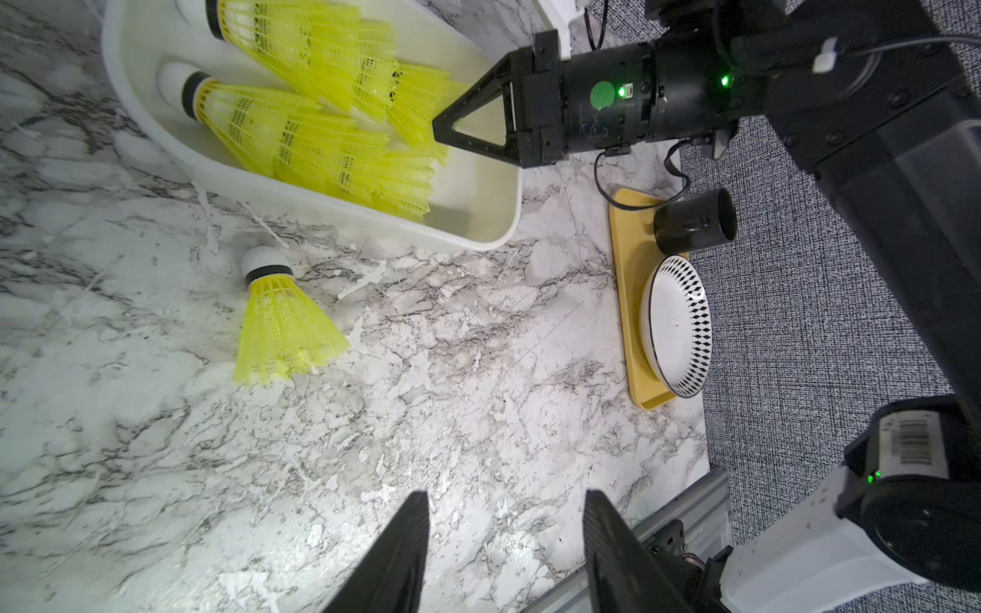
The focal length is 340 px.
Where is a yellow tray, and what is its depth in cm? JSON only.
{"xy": [624, 255], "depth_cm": 50.4}
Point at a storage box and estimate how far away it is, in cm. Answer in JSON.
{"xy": [474, 204], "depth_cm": 33.6}
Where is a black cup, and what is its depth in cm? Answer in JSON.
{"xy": [690, 226], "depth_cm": 52.2}
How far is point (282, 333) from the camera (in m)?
0.206
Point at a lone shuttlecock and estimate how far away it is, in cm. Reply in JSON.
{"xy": [281, 323], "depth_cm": 20.7}
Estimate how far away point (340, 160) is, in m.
0.237
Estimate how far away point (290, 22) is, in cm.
22.5
